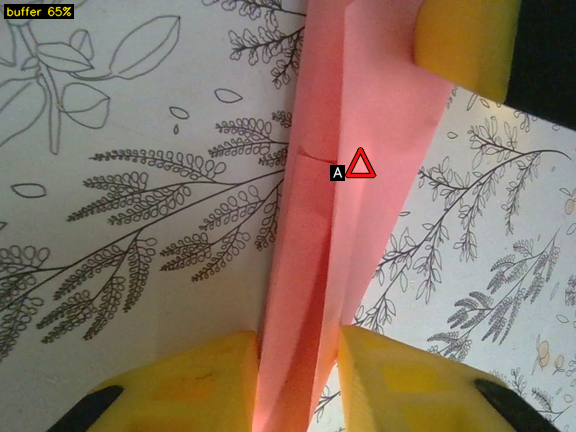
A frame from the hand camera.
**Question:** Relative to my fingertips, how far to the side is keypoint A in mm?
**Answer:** right 18 mm

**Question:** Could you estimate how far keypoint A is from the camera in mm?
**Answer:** 102 mm

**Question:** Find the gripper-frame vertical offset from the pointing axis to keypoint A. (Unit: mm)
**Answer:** up 41 mm

